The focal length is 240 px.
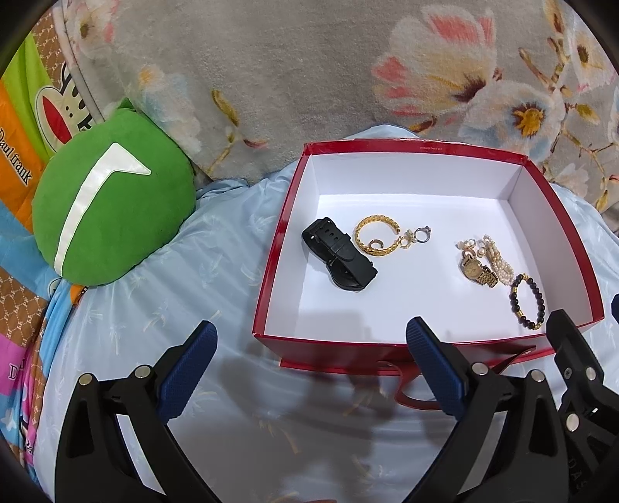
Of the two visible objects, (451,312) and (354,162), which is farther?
(354,162)

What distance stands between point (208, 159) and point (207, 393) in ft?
1.216

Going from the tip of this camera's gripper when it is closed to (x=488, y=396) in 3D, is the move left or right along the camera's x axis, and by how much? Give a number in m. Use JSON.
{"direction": "right", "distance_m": 0.055}

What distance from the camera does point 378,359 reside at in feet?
0.508

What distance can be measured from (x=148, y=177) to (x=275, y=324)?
32.6cm

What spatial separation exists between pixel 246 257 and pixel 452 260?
0.825 feet

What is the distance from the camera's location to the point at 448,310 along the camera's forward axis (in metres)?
0.213

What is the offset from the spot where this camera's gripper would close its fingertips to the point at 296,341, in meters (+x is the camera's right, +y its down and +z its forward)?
(-0.007, 0.020, 0.005)

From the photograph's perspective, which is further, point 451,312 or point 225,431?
point 451,312

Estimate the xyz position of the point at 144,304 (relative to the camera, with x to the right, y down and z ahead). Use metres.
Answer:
(-0.238, 0.077, 0.278)

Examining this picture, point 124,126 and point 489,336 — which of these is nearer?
point 489,336

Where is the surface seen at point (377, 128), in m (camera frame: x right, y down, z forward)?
(0.098, -0.179, 0.306)

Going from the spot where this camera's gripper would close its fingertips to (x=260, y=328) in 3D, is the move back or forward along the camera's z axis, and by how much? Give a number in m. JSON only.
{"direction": "forward", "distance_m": 0.021}

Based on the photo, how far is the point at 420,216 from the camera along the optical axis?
0.953 feet

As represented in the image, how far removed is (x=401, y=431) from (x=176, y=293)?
30.8cm

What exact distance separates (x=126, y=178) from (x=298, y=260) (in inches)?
12.33

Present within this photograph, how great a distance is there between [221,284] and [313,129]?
259 mm

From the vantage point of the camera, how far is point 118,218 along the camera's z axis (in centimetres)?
28.9

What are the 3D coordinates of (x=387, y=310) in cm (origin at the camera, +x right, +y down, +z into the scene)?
(7.9, 6.0, 22.9)

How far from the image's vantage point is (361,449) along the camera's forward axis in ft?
0.479

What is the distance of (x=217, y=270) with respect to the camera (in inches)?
11.62

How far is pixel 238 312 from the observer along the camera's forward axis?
25.7 centimetres

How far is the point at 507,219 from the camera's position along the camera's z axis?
260 millimetres

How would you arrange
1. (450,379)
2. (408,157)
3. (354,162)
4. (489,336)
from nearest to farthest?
(450,379), (489,336), (408,157), (354,162)

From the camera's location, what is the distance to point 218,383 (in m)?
0.201

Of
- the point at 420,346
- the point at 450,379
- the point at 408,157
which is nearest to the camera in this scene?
the point at 450,379

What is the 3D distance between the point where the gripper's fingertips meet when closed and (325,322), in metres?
0.110
